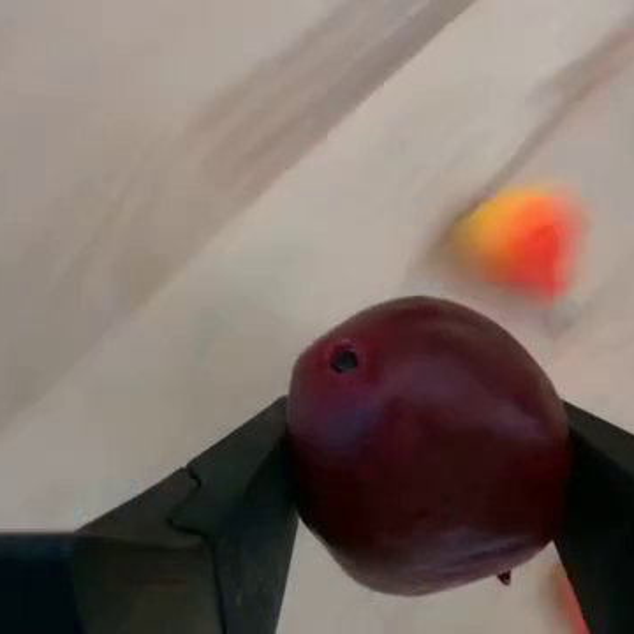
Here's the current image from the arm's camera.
The distance separating the dark red ball at (x=428, y=442) from the fingertips is 3.1 cm.
